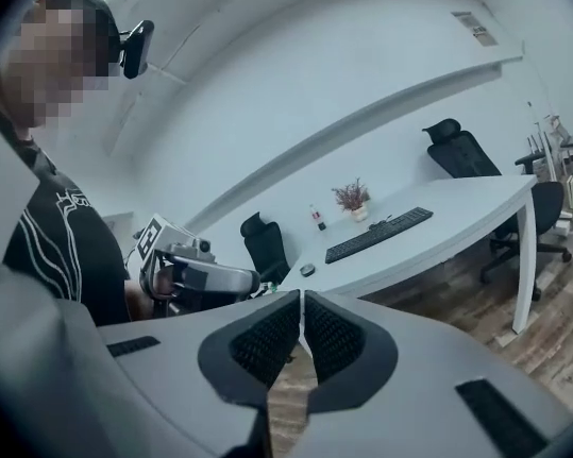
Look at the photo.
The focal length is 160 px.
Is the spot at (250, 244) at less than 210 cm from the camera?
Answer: yes
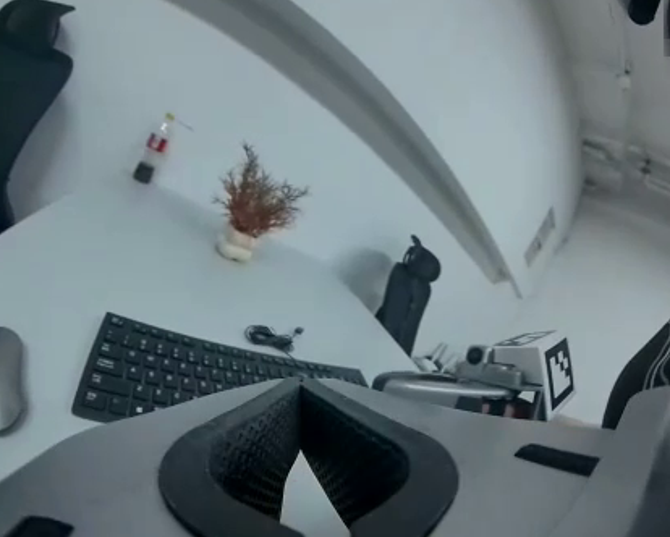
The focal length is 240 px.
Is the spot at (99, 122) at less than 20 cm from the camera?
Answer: no
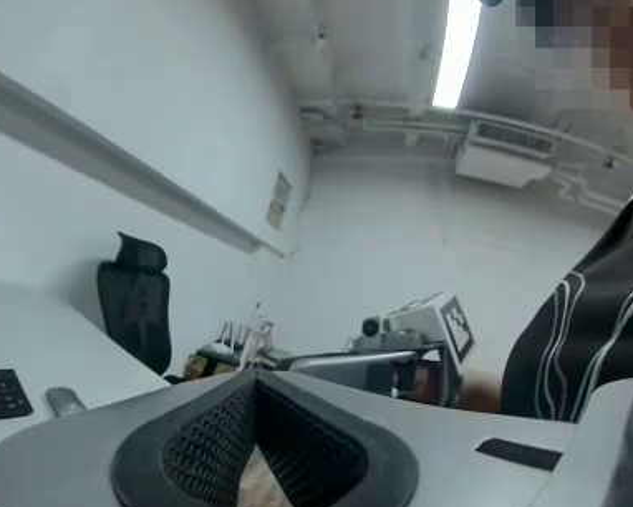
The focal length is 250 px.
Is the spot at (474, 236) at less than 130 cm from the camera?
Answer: no
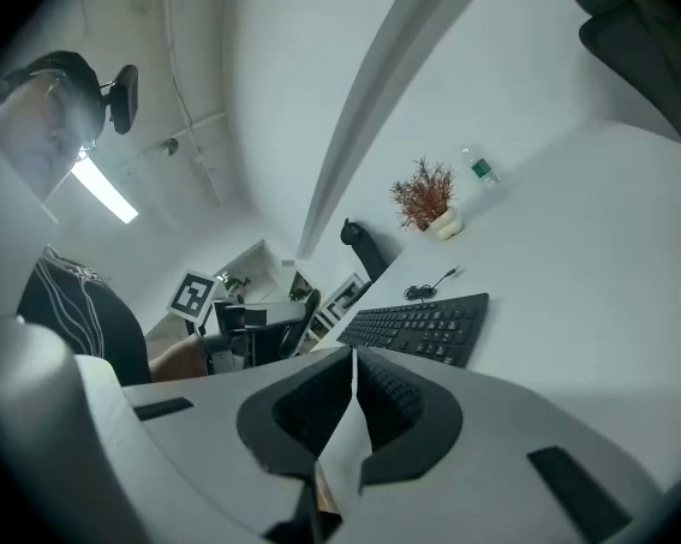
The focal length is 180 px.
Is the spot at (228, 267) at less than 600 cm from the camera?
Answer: yes
